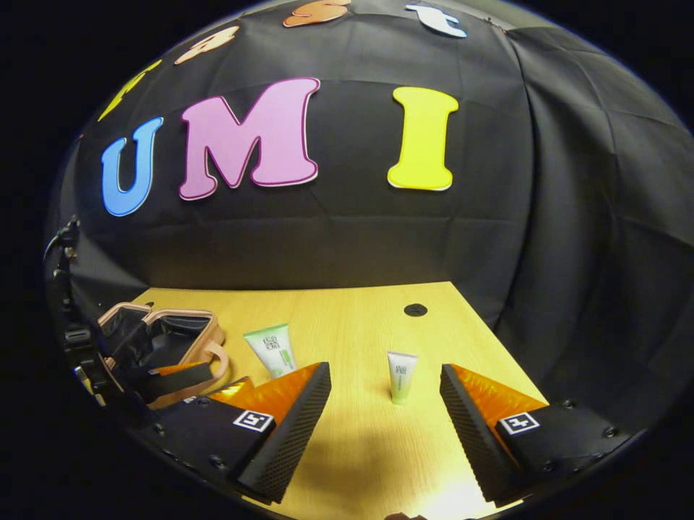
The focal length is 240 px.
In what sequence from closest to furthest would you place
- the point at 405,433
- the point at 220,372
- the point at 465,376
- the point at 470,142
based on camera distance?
1. the point at 465,376
2. the point at 405,433
3. the point at 220,372
4. the point at 470,142

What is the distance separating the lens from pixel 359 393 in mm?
289

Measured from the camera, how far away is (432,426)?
209 millimetres

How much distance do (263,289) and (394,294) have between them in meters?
0.363

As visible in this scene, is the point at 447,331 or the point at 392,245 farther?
the point at 392,245

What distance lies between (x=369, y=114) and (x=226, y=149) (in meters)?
0.327

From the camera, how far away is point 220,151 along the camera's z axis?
413 millimetres

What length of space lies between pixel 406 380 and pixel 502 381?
0.173 m

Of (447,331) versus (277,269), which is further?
(277,269)

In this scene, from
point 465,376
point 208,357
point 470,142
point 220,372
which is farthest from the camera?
point 470,142

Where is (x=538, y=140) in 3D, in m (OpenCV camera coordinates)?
(0.543, -0.422, 0.417)

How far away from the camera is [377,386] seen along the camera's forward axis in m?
0.298

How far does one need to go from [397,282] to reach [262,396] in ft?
1.765

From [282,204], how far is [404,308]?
15.10 inches

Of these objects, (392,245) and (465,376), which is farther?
(392,245)

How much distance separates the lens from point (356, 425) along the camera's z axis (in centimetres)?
23.2

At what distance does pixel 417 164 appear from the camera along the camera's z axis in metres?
0.462

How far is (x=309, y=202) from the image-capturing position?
1.619 ft

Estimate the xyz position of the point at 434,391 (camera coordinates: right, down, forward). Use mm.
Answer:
(121, 219, 270)

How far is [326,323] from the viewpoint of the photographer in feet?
1.559

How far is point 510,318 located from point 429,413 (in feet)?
1.929

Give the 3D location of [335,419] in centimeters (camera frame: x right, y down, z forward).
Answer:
(-2.7, 24.4, 24.3)

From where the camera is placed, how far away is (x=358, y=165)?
460 millimetres
